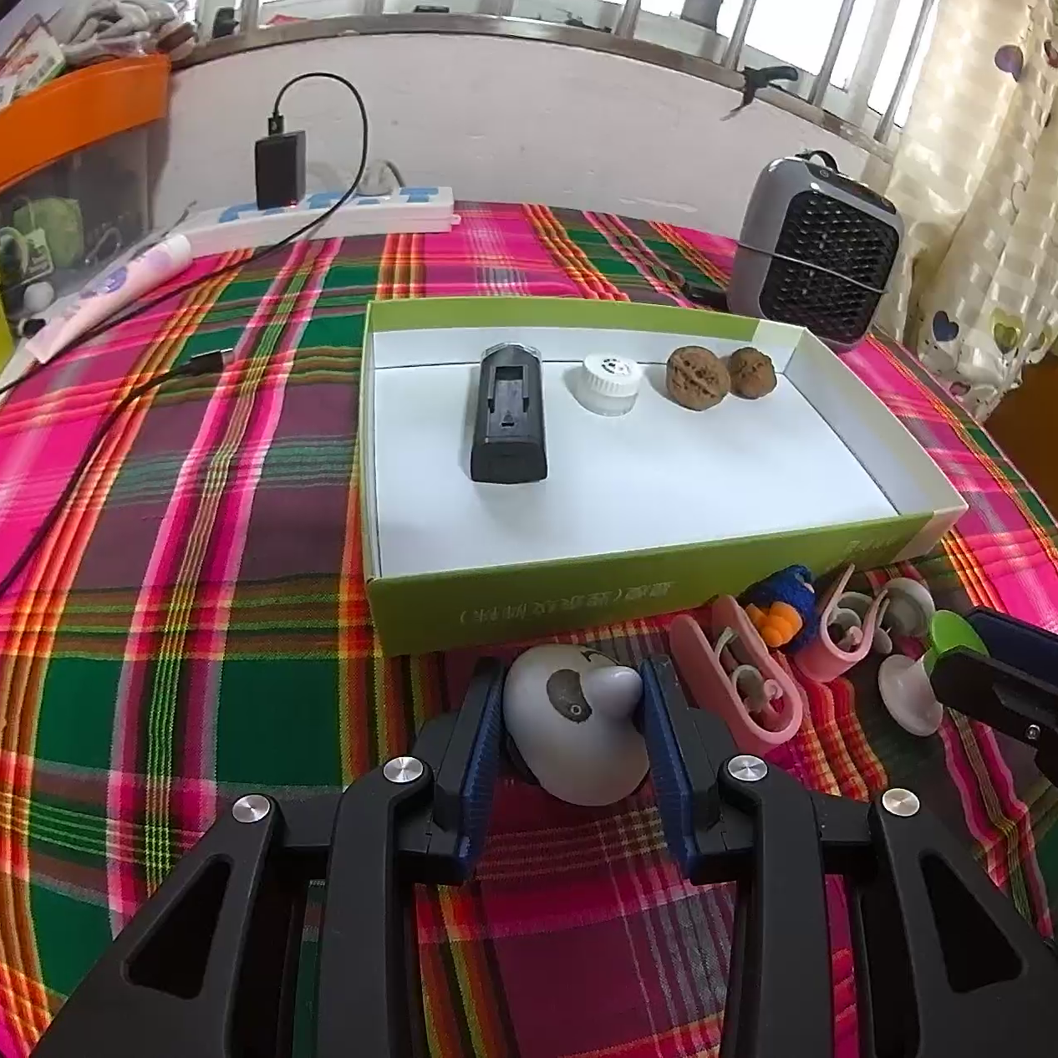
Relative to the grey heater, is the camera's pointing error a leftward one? yes
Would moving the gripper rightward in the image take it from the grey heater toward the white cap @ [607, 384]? no
